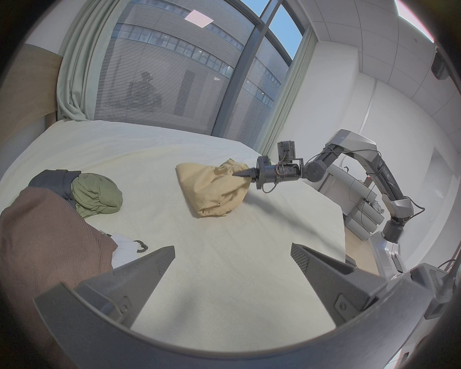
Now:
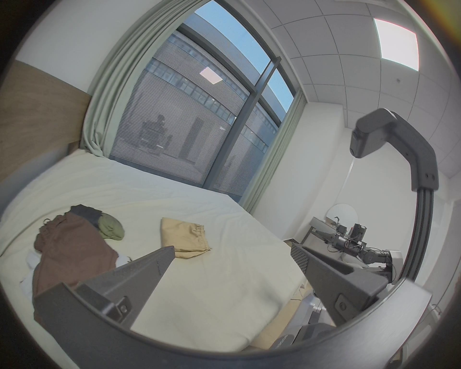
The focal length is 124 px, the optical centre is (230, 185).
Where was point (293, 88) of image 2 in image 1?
[301, 26]
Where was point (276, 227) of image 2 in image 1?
hidden
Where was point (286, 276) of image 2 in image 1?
[335, 222]
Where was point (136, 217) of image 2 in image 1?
[139, 170]
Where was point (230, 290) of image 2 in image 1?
hidden
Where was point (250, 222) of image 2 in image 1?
hidden
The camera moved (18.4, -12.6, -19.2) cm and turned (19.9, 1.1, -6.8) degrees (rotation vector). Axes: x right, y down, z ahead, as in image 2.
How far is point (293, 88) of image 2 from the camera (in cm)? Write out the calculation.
Match in image 1: (301, 26)
Lens distortion: too large to triangulate
Depth ≈ 196.7 cm
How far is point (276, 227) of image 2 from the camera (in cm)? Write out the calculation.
Match in image 1: hidden, so can't triangulate
Depth ≈ 208.0 cm
